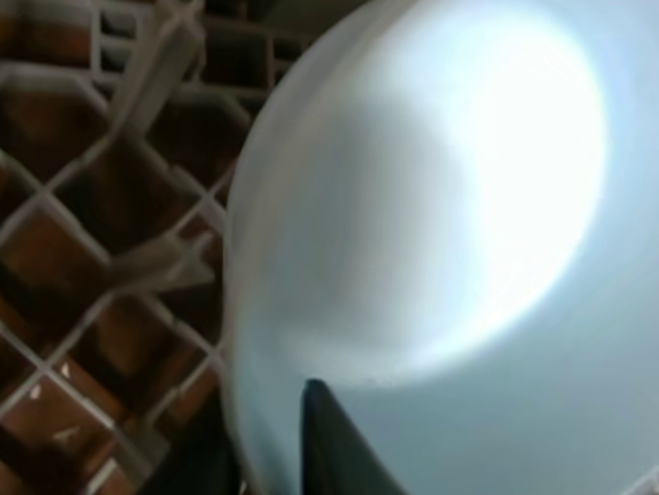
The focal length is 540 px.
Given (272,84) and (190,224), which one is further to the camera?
(272,84)

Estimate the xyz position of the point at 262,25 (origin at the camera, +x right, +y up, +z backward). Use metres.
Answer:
(-0.026, 0.086, -0.205)

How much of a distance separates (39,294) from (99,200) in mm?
37

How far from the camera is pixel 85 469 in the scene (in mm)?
168

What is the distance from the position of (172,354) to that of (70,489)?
0.05 m

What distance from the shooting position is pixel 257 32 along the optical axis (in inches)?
8.04

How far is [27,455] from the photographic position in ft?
0.53

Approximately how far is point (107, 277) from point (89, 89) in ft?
0.21

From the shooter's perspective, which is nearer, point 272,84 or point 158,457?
point 158,457

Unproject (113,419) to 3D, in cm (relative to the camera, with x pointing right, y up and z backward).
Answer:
(-7.2, -5.7, -17.4)

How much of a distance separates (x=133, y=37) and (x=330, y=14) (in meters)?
0.08

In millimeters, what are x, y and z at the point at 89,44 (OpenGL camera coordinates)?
(-85, 72, -179)

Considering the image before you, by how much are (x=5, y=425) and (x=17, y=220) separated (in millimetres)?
65

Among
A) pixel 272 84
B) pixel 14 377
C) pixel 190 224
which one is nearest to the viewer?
pixel 14 377

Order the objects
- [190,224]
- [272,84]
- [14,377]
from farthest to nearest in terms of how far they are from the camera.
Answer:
[272,84] > [190,224] > [14,377]

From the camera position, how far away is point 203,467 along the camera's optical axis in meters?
0.07

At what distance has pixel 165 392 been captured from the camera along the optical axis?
0.18 meters

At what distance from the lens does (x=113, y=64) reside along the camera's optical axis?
183mm

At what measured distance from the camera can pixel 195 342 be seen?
190 millimetres

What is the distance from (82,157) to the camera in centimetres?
17.3

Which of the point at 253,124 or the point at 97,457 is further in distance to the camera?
the point at 253,124

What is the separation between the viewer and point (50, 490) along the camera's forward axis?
162 mm

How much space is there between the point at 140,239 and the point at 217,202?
0.099 ft
